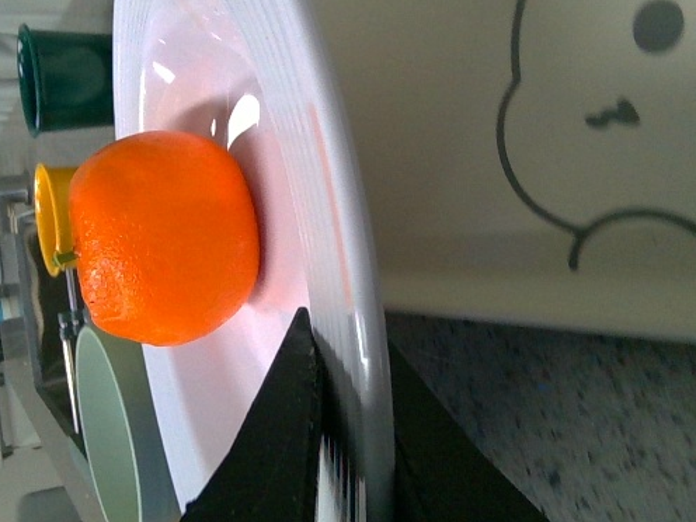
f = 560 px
Roughly how far is the orange at (x=162, y=208) from the plate at (x=221, y=61) in the actual scene? Give it in centimeters. A rough figure will do. Just the number. 5
Before I do anything, I need to know how wide the orange at (x=162, y=208) is. Give it in centimeters. A rough figure will do. Just the number. 5
Need depth of the plate at (x=221, y=61) from the camera. Give it in centimeters. A rough figure will do. Just the number. 17
